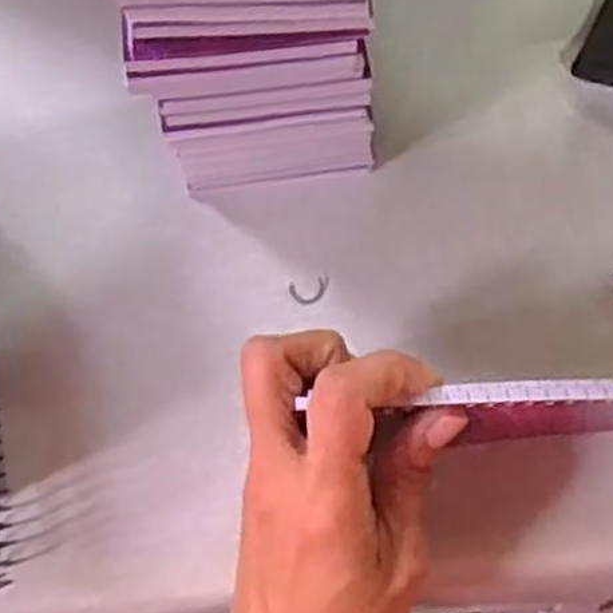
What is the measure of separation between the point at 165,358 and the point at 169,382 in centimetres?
1.0

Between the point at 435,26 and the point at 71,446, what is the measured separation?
0.25 metres

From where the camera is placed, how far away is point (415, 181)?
16.43 inches

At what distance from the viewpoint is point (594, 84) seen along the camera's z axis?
427 millimetres

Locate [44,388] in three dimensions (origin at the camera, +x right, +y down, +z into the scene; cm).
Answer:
(-10.4, 3.1, 39.0)

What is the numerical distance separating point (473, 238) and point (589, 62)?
0.11 metres

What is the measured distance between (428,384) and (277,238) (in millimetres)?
124

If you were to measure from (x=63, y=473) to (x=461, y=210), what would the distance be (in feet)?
0.64

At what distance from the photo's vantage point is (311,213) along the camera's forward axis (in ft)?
1.36

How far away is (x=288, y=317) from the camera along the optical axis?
1.316 feet

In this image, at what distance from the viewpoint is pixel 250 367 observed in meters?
0.32

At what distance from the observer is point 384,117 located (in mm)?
422

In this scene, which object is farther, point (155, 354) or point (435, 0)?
point (435, 0)

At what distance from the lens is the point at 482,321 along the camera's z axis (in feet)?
1.32

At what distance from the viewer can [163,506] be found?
0.38 metres

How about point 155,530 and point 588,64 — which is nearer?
point 155,530

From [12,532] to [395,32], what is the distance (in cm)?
26.7

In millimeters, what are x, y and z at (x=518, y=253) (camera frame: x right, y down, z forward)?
(91, -23, 408)

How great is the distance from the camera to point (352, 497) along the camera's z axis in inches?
11.97

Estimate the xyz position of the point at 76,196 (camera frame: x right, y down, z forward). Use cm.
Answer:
(-10.0, -4.9, 41.5)

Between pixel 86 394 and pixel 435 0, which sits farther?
pixel 435 0
